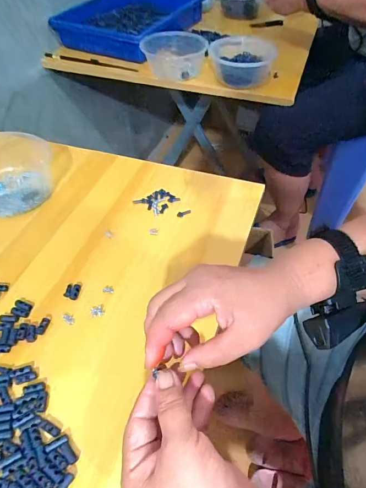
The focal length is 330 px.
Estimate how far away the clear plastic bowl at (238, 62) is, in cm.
69.8
